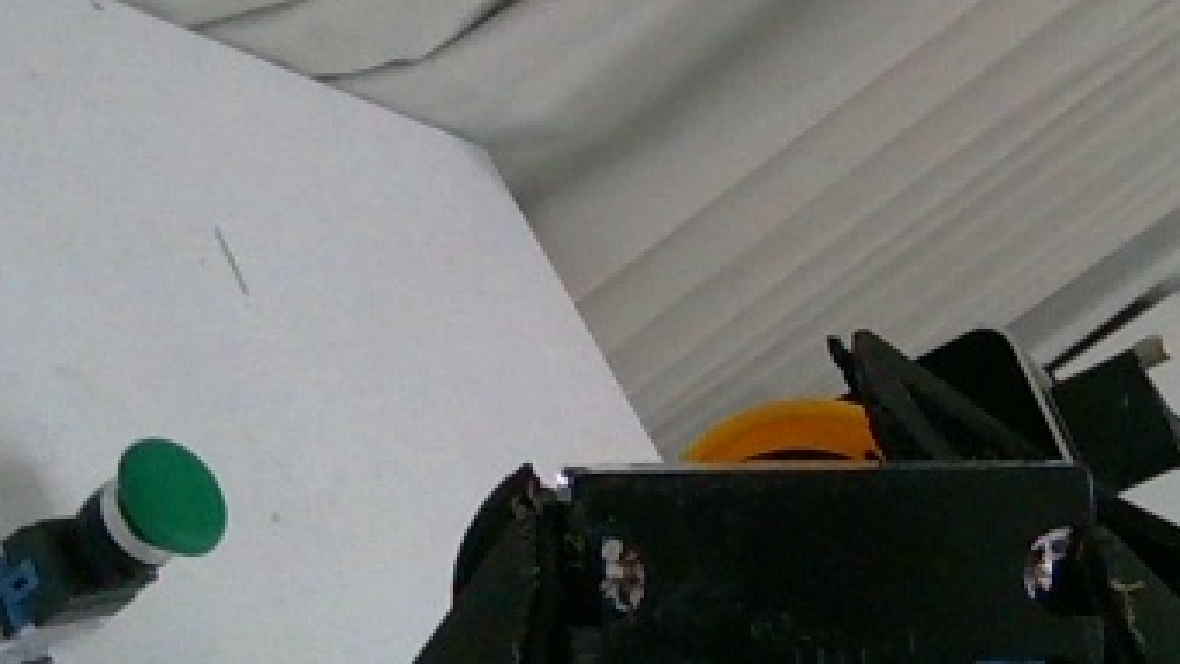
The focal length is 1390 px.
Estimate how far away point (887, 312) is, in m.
1.545
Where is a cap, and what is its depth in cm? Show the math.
Pixel: (167, 489)
Edge pixels: (153, 545), (188, 451)
Span in pixels = √((188 − 153)² + (545 − 451)²) = 100 px
Real span ≈ 3.1 cm
Distance from the camera = focal length × real span / span in pixels = 1390 × 3.1 / 100 = 43.1 cm
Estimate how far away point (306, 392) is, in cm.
63.7
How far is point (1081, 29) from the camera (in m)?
1.196
